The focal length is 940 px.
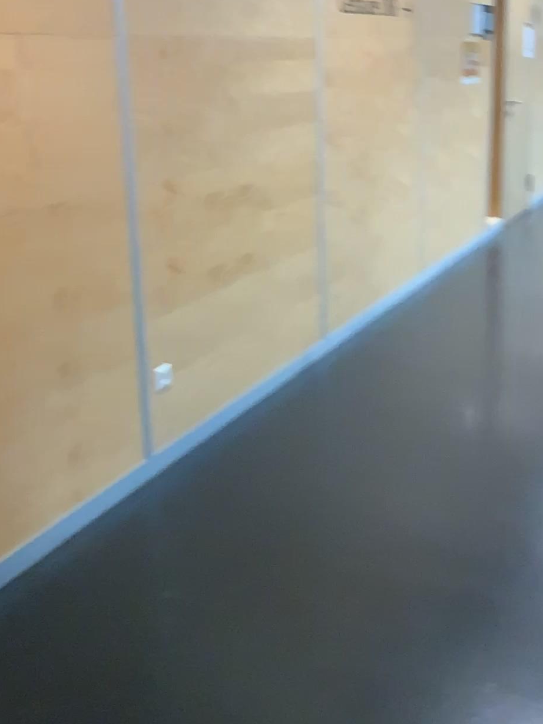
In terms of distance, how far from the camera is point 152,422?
3.53 m

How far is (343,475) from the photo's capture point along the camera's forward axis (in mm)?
3388

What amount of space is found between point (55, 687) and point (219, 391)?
184cm

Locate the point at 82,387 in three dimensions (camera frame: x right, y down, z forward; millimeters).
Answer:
(-625, 84, 3092)

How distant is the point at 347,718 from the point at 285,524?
93cm

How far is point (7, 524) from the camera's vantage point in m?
2.80

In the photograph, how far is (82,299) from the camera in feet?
9.95

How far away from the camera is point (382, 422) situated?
3860 millimetres

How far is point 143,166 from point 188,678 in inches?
69.0

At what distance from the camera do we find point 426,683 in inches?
90.0

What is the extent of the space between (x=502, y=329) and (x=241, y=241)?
1.65 m

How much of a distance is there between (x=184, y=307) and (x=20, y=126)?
3.84 ft

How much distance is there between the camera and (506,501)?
3.14 metres

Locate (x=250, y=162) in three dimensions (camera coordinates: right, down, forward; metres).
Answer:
(-0.09, -0.87, 4.03)

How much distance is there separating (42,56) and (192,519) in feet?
5.01

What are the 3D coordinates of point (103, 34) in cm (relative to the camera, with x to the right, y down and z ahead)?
(-54, -107, 297)

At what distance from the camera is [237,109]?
152 inches

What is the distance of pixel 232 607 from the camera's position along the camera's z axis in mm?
2597
